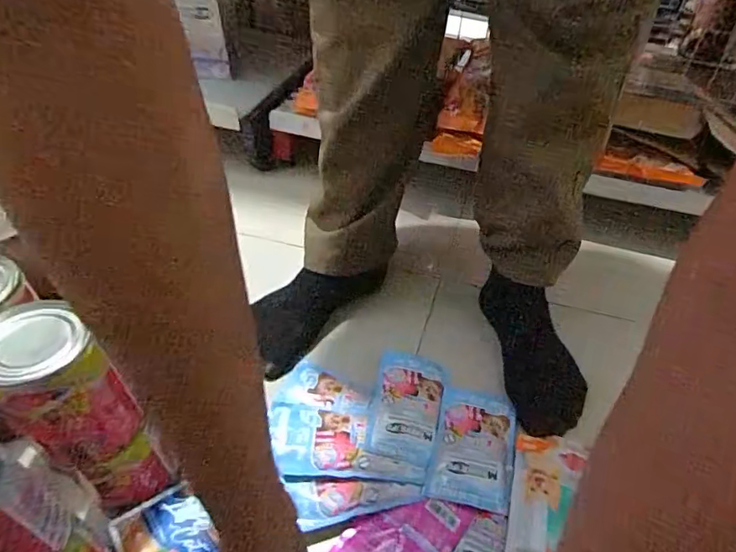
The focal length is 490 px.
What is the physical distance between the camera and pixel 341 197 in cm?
60.2

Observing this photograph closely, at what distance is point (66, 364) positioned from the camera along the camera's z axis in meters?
0.348

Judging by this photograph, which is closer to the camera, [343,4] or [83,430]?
[83,430]

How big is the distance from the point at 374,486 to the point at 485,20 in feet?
1.582

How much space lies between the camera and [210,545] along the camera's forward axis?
1.447 feet

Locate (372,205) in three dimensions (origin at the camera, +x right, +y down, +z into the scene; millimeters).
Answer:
(9, -86, 618)

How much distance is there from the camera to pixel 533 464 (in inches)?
18.56

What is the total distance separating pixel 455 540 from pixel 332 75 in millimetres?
489

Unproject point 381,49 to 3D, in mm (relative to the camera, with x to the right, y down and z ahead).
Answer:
(18, -236, 535)

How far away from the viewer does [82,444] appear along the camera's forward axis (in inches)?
15.27

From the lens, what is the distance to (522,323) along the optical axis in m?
0.601

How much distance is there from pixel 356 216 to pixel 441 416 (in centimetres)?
26.1

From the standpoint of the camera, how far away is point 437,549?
1.433 feet

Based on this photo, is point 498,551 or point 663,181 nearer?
point 498,551

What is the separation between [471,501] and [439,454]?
5.7cm

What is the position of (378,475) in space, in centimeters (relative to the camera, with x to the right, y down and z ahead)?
(1.2, 19.7, 47.5)

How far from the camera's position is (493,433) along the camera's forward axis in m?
0.515

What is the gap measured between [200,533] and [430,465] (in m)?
0.220

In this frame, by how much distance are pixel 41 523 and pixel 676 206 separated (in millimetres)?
823

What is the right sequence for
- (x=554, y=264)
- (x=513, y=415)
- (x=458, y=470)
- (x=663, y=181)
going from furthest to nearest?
(x=663, y=181), (x=554, y=264), (x=513, y=415), (x=458, y=470)

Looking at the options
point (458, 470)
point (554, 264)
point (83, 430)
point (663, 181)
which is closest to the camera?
point (83, 430)

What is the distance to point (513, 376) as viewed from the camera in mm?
579

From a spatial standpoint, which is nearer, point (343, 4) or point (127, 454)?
point (127, 454)
